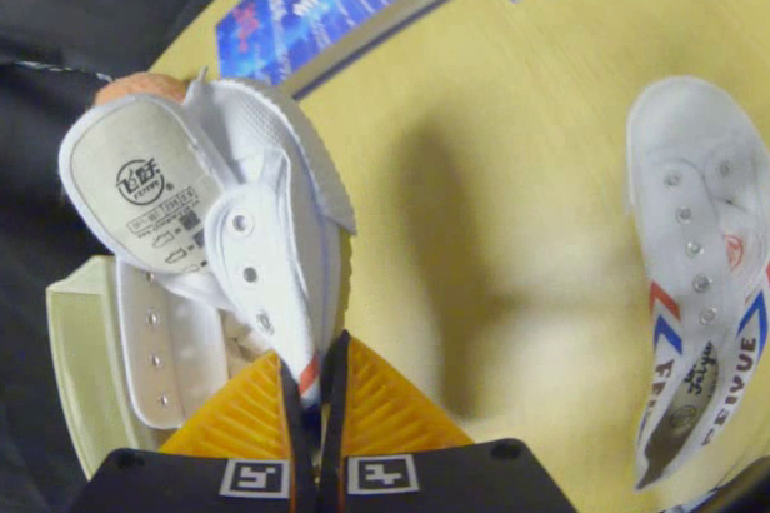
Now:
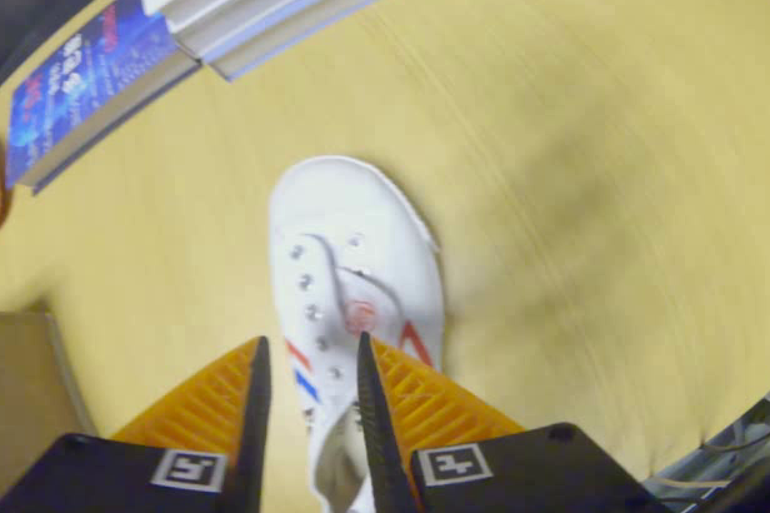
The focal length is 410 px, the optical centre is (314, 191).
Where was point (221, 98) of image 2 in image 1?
[509, 17]
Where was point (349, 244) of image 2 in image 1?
[719, 173]
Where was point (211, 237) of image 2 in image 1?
[524, 169]
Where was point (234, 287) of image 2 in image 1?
[553, 227]
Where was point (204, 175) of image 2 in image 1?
[508, 100]
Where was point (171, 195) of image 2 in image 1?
[466, 123]
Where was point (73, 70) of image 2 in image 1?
out of view
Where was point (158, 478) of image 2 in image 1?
on the gripper
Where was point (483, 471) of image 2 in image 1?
on the gripper
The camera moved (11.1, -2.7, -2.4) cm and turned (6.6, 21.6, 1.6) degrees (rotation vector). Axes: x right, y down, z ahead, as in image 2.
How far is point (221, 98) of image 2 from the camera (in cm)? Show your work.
Same point in image 1: (509, 17)
Lens distortion: too large to triangulate
Estimated depth ≈ 32.0 cm
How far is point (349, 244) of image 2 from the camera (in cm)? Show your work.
Same point in image 1: (719, 173)
Lens distortion: too large to triangulate
Estimated depth ≈ 20.1 cm
